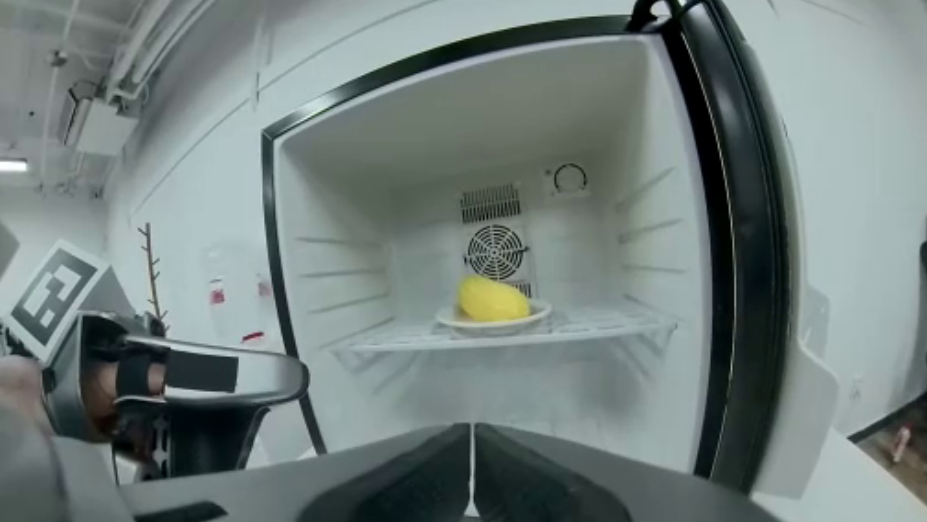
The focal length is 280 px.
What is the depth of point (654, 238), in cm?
24.0
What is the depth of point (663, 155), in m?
0.19
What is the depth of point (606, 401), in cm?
38.5
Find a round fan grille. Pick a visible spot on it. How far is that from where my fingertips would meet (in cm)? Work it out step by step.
Where the fingertips would meet: pixel (458, 417), depth ≈ 10.7 cm
Round fan grille: pixel (494, 250), depth ≈ 41.1 cm
Forward = object depth - fingertip depth = 41.1 - 10.7 = 30.4 cm
Right of the fingertips ≈ 3.6 cm
Down from the fingertips ≈ -10.7 cm
Straight-line distance = sqrt(forward^2 + right^2 + down^2) = sqrt(30.4^2 + 3.6^2 + (-10.7)^2) = 32.4 cm
